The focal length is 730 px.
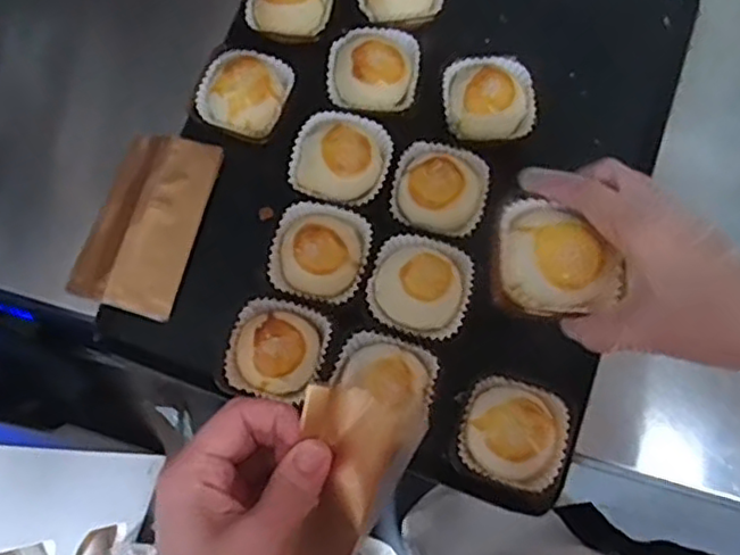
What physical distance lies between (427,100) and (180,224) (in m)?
0.230

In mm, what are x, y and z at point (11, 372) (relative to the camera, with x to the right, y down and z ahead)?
(-448, 119, 889)

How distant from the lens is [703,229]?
1.161 feet

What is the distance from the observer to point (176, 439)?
4.386ft

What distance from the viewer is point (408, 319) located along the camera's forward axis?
506 mm

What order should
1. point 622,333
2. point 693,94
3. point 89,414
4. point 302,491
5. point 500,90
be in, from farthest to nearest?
point 89,414, point 693,94, point 500,90, point 622,333, point 302,491

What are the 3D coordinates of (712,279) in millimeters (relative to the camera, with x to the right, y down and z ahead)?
(158, 1, 346)

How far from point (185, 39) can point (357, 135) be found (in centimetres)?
49.9

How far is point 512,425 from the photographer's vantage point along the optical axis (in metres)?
0.471

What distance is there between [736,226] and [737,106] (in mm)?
99

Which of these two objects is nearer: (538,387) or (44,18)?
(538,387)

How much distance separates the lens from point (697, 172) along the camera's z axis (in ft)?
2.015

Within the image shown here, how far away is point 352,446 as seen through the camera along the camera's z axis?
0.305 meters

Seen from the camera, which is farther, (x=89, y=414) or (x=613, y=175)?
(x=89, y=414)

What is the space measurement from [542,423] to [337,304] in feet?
0.517

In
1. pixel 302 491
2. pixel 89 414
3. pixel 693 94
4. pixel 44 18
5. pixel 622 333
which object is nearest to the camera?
pixel 302 491

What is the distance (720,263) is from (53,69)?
2.528ft

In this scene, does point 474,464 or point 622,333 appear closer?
point 622,333

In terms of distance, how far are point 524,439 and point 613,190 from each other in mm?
176

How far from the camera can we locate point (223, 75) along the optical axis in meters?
0.538

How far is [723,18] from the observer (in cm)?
62.1

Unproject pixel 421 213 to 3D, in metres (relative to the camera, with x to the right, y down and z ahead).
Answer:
(0.037, -0.046, 0.527)

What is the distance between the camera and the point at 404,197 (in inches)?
20.98
